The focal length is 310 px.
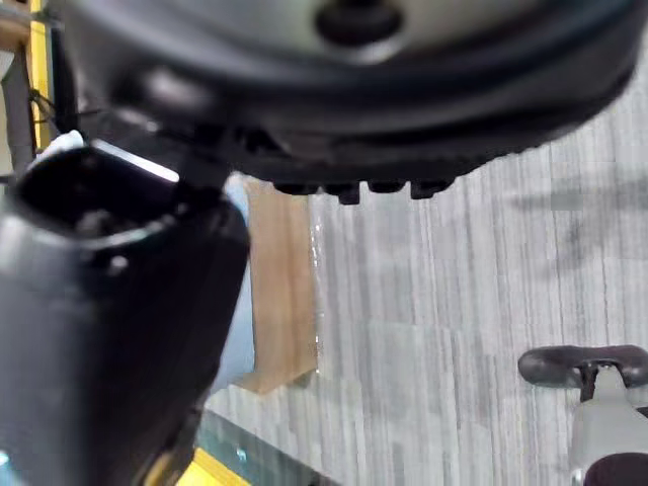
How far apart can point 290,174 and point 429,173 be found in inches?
1.12

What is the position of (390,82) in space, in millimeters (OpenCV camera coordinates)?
(8, -23, 41)

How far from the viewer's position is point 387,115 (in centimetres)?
4.5

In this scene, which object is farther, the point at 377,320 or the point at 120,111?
the point at 377,320

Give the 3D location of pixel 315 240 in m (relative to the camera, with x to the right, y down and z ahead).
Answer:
(-0.042, -0.026, 0.873)

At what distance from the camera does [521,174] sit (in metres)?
0.546

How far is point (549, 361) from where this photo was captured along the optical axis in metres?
0.525

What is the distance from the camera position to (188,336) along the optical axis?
0.051m

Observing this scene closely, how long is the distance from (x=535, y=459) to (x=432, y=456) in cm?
21.8

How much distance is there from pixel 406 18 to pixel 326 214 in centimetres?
79.6

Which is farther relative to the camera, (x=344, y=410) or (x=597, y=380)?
(x=344, y=410)

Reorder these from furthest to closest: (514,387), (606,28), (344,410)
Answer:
(344,410) > (514,387) > (606,28)

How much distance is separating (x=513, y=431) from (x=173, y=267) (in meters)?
0.772

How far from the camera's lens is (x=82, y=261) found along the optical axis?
38mm

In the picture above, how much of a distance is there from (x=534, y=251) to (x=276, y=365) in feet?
2.235

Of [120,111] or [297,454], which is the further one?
[297,454]

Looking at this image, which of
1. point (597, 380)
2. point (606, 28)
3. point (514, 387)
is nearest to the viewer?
point (606, 28)

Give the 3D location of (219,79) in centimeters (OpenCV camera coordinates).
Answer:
(-1.5, -2.2, 4.0)

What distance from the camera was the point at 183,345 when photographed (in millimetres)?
51

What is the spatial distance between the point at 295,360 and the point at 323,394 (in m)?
0.147

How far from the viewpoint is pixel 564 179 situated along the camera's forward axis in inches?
20.20

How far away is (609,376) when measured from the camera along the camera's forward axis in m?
0.447

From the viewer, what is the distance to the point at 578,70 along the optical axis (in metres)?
0.042
